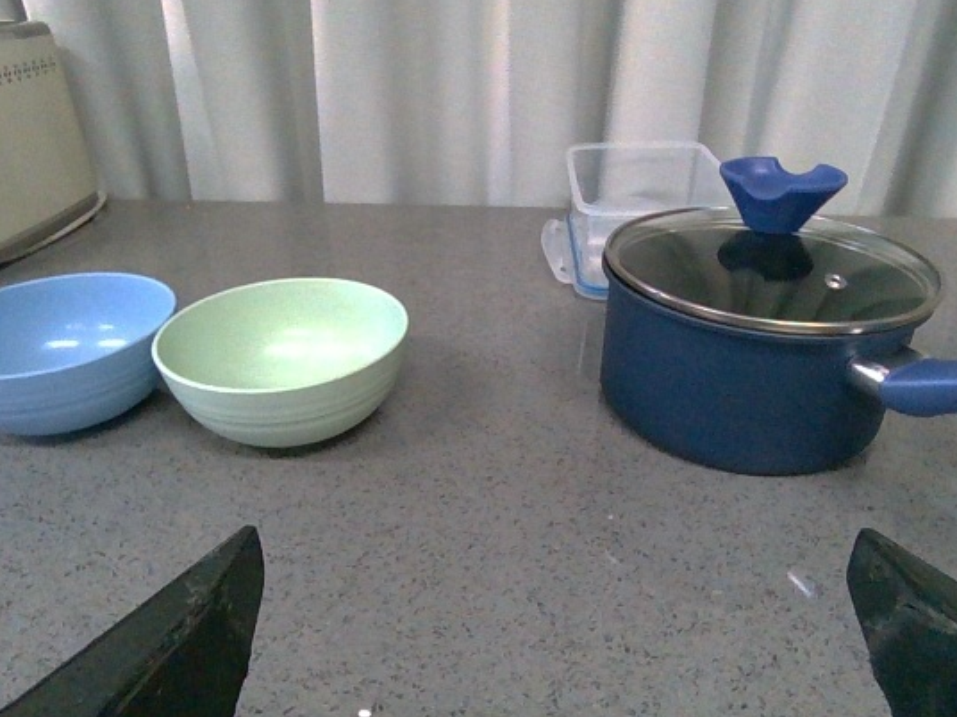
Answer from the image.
To reach the green bowl at column 272, row 361 from the image centre, should the gripper move away from or towards the image's left edge?
towards
Would the green bowl at column 272, row 361 mostly fit inside a crop of the image's left half?
yes
